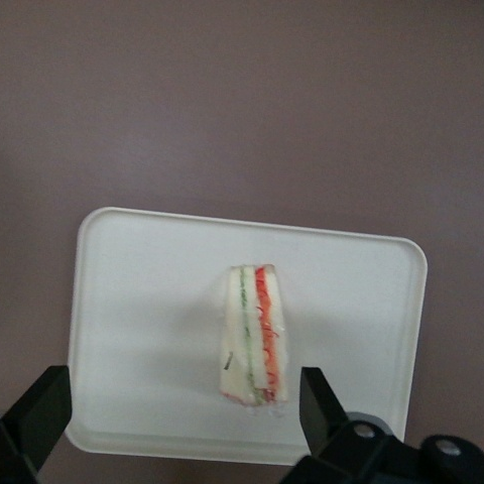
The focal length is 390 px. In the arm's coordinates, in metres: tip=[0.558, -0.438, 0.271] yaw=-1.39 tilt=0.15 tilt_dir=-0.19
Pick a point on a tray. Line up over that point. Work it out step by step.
Tray: at (150, 267)
Where the gripper would land: (192, 288)
Error right in the image ≈ -0.045 m
Error up in the image ≈ 0.023 m
Image right, in the arm's axes = (cos(yaw), sin(yaw)) = (cos(-1.39), sin(-1.39)) = (0.180, -0.984)
Image up, in the arm's axes = (-sin(yaw), cos(yaw)) = (0.984, 0.180)
Move = error right × image right + error up × image up = -0.045 × (0.180, -0.984) + 0.023 × (0.984, 0.180) = (0.015, 0.048) m
Goal = tip + move = (0.558, -0.438) + (0.015, 0.048) = (0.573, -0.390) m
Length of the move = √(0.015² + 0.048²) = 0.050 m
Lined up already (within 0.02 m)? 0.050 ≥ 0.02, so no
